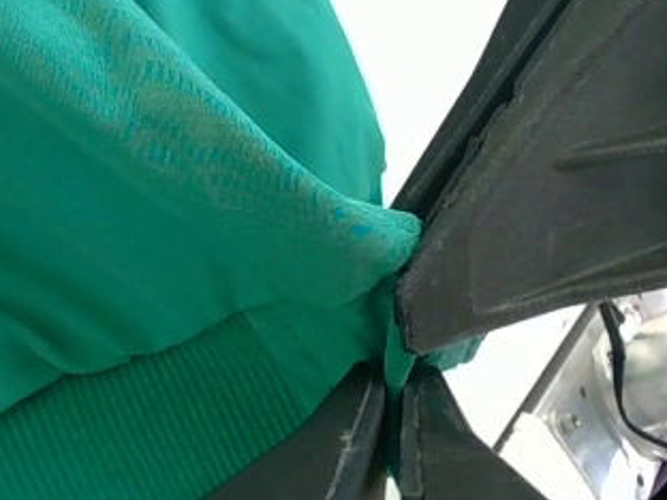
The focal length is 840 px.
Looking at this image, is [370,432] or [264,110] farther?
[264,110]

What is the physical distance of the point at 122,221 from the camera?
16.7 cm

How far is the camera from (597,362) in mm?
463

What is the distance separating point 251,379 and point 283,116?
0.17m

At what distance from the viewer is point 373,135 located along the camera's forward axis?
359 mm

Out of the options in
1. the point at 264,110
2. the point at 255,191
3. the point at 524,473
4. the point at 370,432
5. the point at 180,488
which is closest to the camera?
the point at 370,432

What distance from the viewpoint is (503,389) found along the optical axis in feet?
1.33

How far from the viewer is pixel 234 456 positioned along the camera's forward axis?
0.570 ft

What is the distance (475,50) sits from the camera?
534 millimetres

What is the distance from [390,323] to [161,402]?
69 mm

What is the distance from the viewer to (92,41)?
6.00 inches

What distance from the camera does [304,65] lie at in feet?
1.10

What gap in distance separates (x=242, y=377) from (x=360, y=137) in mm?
188

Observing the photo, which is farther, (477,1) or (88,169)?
(477,1)

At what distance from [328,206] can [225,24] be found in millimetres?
211

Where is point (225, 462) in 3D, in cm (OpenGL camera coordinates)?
(-2.2, -4.4, -17.4)

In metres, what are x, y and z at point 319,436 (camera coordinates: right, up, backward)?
(-0.002, -0.024, -0.106)

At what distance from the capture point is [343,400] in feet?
0.40

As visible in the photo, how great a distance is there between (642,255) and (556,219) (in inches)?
0.87

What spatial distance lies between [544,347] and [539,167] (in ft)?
1.09

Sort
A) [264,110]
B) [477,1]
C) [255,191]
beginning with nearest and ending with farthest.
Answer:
[255,191] → [264,110] → [477,1]

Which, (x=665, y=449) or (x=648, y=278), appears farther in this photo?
(x=665, y=449)

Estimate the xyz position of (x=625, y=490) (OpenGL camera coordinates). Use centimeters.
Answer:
(15.7, -12.9, -43.0)
